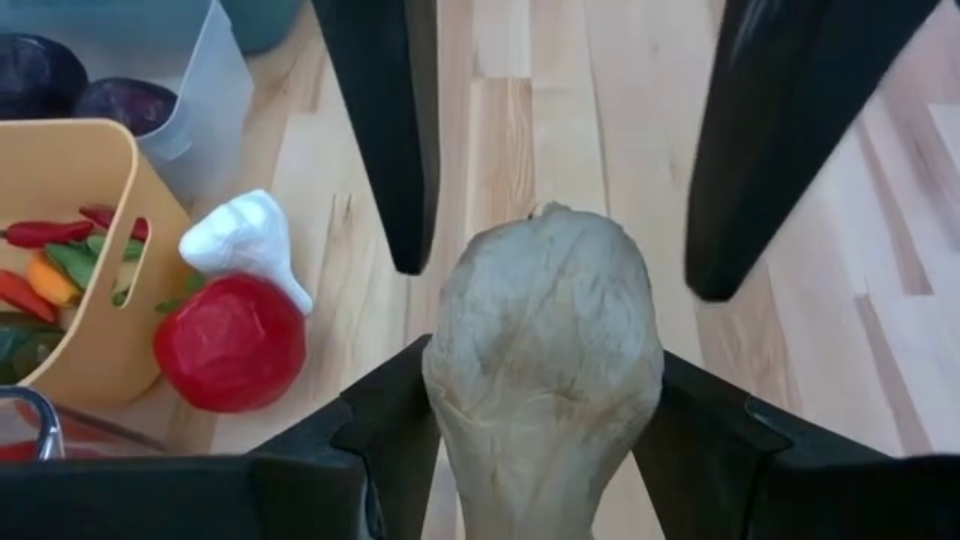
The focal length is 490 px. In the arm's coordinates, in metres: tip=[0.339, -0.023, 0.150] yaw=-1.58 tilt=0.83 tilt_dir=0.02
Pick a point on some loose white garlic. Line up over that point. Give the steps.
Loose white garlic: pixel (240, 239)
Spot straight below the gripper: (529, 359)
Gap right in the image ≈ -0.141 m
Gap up in the image ≈ 0.102 m
Image right, in the arm's axes = (cos(yaw), sin(yaw)) = (cos(-1.58), sin(-1.58)) = (-0.009, -1.000)
Image up, in the arm's axes = (-sin(yaw), cos(yaw)) = (1.000, -0.009)
Move = gap right × image right + gap up × image up = -0.141 × (-0.009, -1.000) + 0.102 × (1.000, -0.009) = (0.103, 0.140) m
New position = tip + move = (0.339, -0.023) + (0.103, 0.140) = (0.442, 0.117) m
Distance to move = √(0.103² + 0.140²) = 0.174 m
Lined up already (within 0.02 m)? 0.174 ≥ 0.02, so no
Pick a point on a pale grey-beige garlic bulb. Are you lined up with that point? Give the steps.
Pale grey-beige garlic bulb: pixel (542, 353)
Spot straight below the gripper: (529, 359)
Gap right in the image ≈ 0.000 m
Gap up in the image ≈ -0.011 m
Image right, in the arm's axes = (cos(yaw), sin(yaw)) = (cos(-1.58), sin(-1.58)) = (-0.009, -1.000)
Image up, in the arm's axes = (-sin(yaw), cos(yaw)) = (1.000, -0.009)
Move = gap right × image right + gap up × image up = 0.000 × (-0.009, -1.000) + (-0.011) × (1.000, -0.009) = (-0.011, 0.000) m
New position = tip + move = (0.339, -0.023) + (-0.011, 0.000) = (0.328, -0.023) m
Distance to move = √((-0.011)² + 0.000²) = 0.011 m
Lined up (within 0.02 m)? 0.011 < 0.02, so yes
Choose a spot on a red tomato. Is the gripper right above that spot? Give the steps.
Red tomato: pixel (227, 344)
Spot straight below the gripper: (529, 359)
Gap right in the image ≈ -0.128 m
Gap up in the image ≈ 0.040 m
Image right, in the arm's axes = (cos(yaw), sin(yaw)) = (cos(-1.58), sin(-1.58)) = (-0.009, -1.000)
Image up, in the arm's axes = (-sin(yaw), cos(yaw)) = (1.000, -0.009)
Move = gap right × image right + gap up × image up = -0.128 × (-0.009, -1.000) + 0.040 × (1.000, -0.009) = (0.041, 0.128) m
New position = tip + move = (0.339, -0.023) + (0.041, 0.128) = (0.380, 0.105) m
Distance to move = √(0.041² + 0.128²) = 0.134 m
Lined up (within 0.02 m)? 0.134 ≥ 0.02, so no
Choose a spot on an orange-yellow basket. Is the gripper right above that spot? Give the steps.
Orange-yellow basket: pixel (81, 195)
Spot straight below the gripper: (529, 359)
Gap right in the image ≈ -0.260 m
Gap up in the image ≈ 0.148 m
Image right, in the arm's axes = (cos(yaw), sin(yaw)) = (cos(-1.58), sin(-1.58)) = (-0.009, -1.000)
Image up, in the arm's axes = (-sin(yaw), cos(yaw)) = (1.000, -0.009)
Move = gap right × image right + gap up × image up = -0.260 × (-0.009, -1.000) + 0.148 × (1.000, -0.009) = (0.150, 0.259) m
New position = tip + move = (0.339, -0.023) + (0.150, 0.259) = (0.489, 0.236) m
Distance to move = √(0.150² + 0.259²) = 0.299 m
Lined up (within 0.02 m)? 0.299 ≥ 0.02, so no
